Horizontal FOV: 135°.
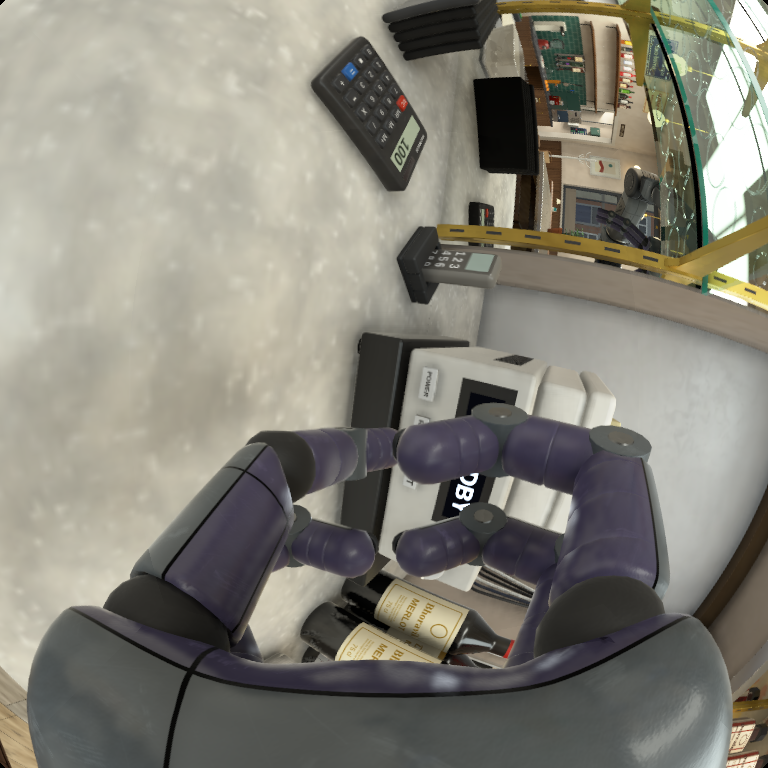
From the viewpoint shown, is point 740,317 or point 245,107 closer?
point 245,107

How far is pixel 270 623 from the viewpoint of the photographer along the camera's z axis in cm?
27.7

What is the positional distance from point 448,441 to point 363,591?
0.407m

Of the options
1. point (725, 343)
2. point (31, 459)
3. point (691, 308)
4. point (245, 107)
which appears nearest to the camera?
point (31, 459)

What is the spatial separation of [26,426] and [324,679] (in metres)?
0.175

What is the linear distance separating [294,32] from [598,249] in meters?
0.373

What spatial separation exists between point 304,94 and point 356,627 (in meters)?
0.548

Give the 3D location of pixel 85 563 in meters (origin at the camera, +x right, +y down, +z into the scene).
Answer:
(-0.177, 0.106, 0.112)

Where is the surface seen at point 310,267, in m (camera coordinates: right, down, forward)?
(-0.056, -0.089, 0.233)

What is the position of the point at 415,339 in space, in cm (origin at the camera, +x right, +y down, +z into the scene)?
(3.0, -4.2, 30.7)

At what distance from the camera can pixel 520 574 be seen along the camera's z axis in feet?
0.319

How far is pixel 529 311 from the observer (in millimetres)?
621

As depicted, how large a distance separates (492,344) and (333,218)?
1.690 ft

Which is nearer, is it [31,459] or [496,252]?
[31,459]

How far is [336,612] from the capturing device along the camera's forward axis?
0.351 m

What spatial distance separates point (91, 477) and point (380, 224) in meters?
0.312

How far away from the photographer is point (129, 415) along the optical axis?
138 mm

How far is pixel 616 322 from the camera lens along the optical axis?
20.76 inches

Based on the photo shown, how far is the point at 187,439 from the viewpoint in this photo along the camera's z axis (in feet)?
0.574

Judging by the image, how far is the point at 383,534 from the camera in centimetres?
32.2

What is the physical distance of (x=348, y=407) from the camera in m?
0.323

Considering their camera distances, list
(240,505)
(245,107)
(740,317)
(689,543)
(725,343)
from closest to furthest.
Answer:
(240,505) → (245,107) → (740,317) → (725,343) → (689,543)

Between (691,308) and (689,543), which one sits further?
(689,543)
